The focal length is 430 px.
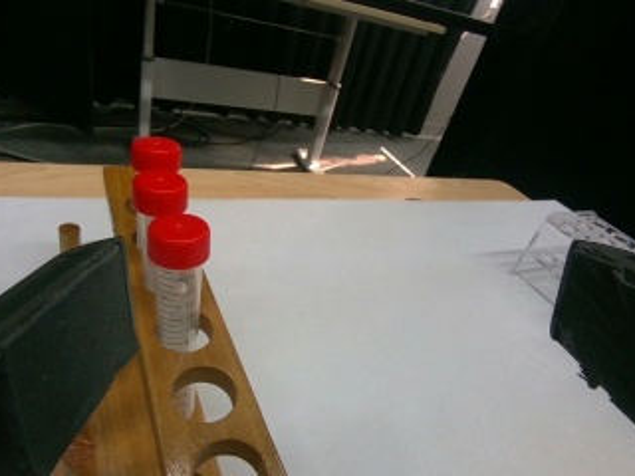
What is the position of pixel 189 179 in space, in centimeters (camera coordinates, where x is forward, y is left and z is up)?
(47.0, 14.1, 6.4)

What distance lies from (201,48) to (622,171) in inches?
62.91

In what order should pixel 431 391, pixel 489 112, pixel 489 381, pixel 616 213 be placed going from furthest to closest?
1. pixel 489 112
2. pixel 616 213
3. pixel 489 381
4. pixel 431 391

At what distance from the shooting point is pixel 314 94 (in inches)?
71.36

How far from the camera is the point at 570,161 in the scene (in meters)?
1.267

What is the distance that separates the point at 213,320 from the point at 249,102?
1.688 m

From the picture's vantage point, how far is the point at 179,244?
0.138 m

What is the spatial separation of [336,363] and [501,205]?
413 millimetres

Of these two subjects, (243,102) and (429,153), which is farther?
(429,153)

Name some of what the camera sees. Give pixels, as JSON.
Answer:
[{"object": "wooden rack", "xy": [199, 395]}]

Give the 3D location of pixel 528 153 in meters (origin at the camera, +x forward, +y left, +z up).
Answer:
(1.421, -0.685, 0.274)

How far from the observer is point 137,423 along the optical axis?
0.138 m

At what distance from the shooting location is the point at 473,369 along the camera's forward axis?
1.043 ft

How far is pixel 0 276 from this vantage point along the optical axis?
26.8 centimetres

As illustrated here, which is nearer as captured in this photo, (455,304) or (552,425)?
(552,425)

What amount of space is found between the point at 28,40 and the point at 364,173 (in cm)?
143.4

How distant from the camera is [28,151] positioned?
59.28 inches

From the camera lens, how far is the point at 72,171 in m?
0.421
